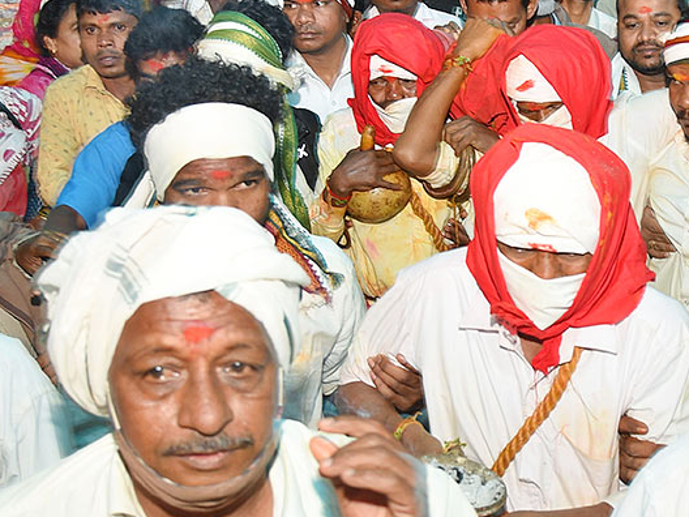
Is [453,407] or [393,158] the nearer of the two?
[453,407]

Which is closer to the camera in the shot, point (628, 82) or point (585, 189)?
point (585, 189)

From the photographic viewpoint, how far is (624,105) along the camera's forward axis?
4.43 metres

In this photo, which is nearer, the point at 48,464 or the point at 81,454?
the point at 81,454

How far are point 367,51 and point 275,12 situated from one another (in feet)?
2.51

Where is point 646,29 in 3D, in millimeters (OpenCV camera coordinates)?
(1412, -1074, 5451)

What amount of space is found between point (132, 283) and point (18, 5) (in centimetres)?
675

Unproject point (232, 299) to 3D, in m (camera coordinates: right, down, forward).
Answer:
(-0.17, 0.06, 1.83)

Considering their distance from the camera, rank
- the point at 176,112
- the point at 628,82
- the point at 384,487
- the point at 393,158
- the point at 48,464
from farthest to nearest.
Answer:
the point at 628,82 → the point at 393,158 → the point at 176,112 → the point at 48,464 → the point at 384,487

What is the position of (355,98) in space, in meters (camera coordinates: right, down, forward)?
(0.05, -0.65, 4.84)

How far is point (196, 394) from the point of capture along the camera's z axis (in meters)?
1.79

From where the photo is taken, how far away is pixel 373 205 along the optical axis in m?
4.14

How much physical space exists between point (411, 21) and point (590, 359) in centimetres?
240

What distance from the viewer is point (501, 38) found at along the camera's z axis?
15.1ft

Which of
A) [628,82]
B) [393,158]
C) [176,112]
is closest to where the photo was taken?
[176,112]

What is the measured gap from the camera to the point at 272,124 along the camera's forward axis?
340 centimetres

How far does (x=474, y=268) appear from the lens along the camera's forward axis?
302 centimetres

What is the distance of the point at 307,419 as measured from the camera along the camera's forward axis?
120 inches

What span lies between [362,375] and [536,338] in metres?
0.52

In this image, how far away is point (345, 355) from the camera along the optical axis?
3.26 meters

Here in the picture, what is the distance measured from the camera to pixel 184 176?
312 cm

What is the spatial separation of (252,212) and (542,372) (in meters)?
0.86

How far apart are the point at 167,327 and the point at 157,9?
3594mm
